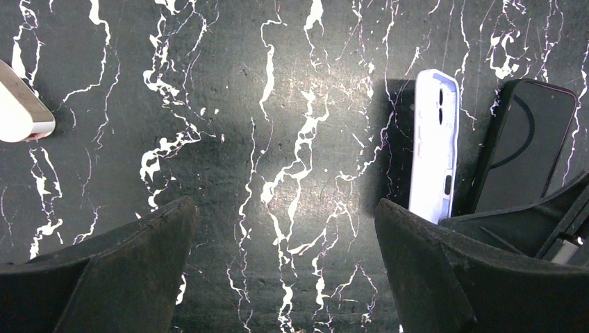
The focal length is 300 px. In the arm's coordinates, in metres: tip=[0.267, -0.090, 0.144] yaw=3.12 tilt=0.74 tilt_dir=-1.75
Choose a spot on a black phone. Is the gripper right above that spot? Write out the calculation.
Black phone: pixel (534, 111)
Spot straight below the gripper: (267, 168)
Gap right in the picture ≈ 0.255 m
Gap up in the picture ≈ 0.053 m
Picture right, in the arm's axes = (cos(yaw), sin(yaw)) = (cos(3.12), sin(3.12)) = (-1.000, 0.022)
Picture up, in the arm's axes = (-sin(yaw), cos(yaw)) = (-0.022, -1.000)
Move = gap right × picture right + gap up × picture up = 0.255 × (-1.000, 0.022) + 0.053 × (-0.022, -1.000) = (-0.256, -0.047) m
New position = tip + move = (0.267, -0.090) + (-0.256, -0.047) = (0.011, -0.137) m
Distance to move = √((-0.256)² + (-0.047)²) = 0.260 m
Lined up (within 0.02 m)? 0.260 ≥ 0.02, so no
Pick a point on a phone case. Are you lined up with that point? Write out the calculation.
Phone case: pixel (505, 95)
Spot straight below the gripper: (267, 168)
Gap right in the picture ≈ 0.229 m
Gap up in the picture ≈ 0.067 m
Picture right, in the arm's axes = (cos(yaw), sin(yaw)) = (cos(3.12), sin(3.12)) = (-1.000, 0.022)
Picture up, in the arm's axes = (-sin(yaw), cos(yaw)) = (-0.022, -1.000)
Move = gap right × picture right + gap up × picture up = 0.229 × (-1.000, 0.022) + 0.067 × (-0.022, -1.000) = (-0.230, -0.062) m
New position = tip + move = (0.267, -0.090) + (-0.230, -0.062) = (0.037, -0.152) m
Distance to move = √((-0.230)² + (-0.062)²) = 0.238 m
Lined up (within 0.02 m)? 0.238 ≥ 0.02, so no
